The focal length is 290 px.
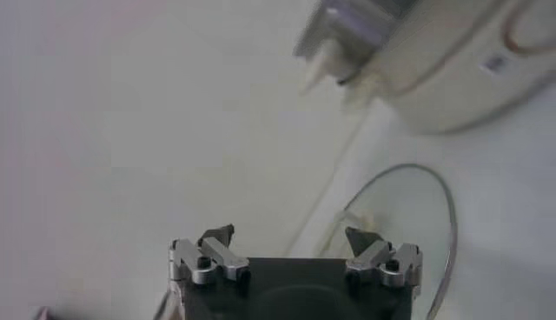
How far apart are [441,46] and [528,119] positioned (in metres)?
0.108

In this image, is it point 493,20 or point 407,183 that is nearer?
point 493,20

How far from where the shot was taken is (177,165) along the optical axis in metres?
0.685

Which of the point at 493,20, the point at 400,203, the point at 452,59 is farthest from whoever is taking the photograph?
the point at 400,203

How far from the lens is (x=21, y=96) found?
0.653 meters

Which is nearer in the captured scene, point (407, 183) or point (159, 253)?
point (407, 183)

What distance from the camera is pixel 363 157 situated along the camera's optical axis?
57.8cm

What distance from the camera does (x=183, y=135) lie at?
0.681 meters

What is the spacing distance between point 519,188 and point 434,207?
8.9 cm

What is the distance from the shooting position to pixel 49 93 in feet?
2.153

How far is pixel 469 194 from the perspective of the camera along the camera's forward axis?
11.19 inches

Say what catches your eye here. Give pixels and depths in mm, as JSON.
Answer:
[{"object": "cover", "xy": [408, 217], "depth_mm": 352}]

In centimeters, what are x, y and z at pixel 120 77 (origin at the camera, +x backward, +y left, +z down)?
(-66.5, 37.3, -19.5)

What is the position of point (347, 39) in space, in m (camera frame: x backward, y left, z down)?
(-0.283, -0.068, -0.121)

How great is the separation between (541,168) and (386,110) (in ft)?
1.229

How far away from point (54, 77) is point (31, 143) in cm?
16.2

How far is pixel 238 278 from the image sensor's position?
14.9cm

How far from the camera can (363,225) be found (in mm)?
442
